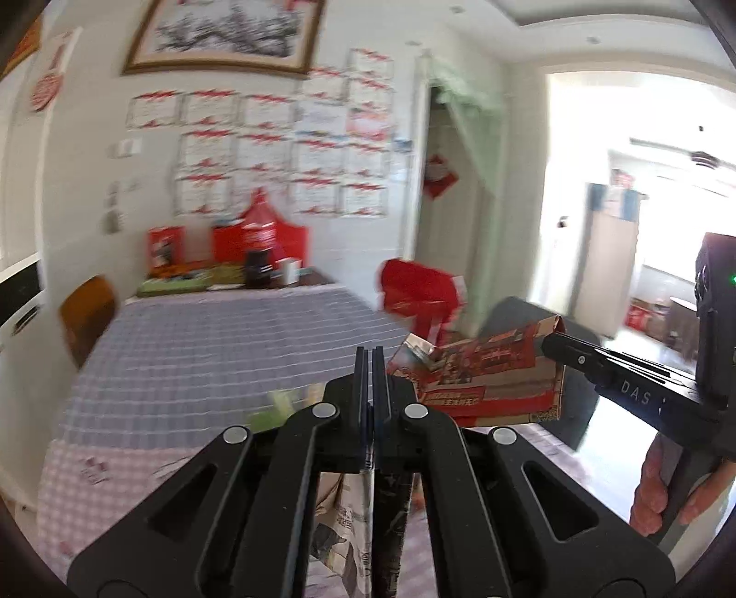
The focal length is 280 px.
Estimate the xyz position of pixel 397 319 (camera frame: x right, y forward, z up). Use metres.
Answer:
(0.115, 1.201, -0.150)

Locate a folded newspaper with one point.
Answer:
(353, 524)

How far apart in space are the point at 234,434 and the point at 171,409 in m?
0.464

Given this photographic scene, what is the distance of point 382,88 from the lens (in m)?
1.343

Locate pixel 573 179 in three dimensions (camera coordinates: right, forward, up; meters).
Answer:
(1.970, 2.102, 1.017)

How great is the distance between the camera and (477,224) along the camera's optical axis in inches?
88.95

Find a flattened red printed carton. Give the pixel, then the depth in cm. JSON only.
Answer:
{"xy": [482, 382], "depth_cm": 21.1}

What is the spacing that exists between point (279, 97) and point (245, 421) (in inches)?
53.08

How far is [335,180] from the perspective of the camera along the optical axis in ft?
4.564

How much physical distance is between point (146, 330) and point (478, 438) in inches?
32.10

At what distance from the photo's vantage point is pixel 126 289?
0.978 m

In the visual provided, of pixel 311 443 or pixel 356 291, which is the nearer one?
pixel 311 443

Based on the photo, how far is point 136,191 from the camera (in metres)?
0.901

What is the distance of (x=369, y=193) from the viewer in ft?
4.960

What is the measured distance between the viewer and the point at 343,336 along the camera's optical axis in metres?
0.725

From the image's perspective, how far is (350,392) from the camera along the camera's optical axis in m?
0.088

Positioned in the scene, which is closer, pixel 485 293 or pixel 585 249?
pixel 485 293

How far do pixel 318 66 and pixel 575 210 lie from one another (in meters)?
2.756

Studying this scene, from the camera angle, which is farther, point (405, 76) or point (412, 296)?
point (405, 76)
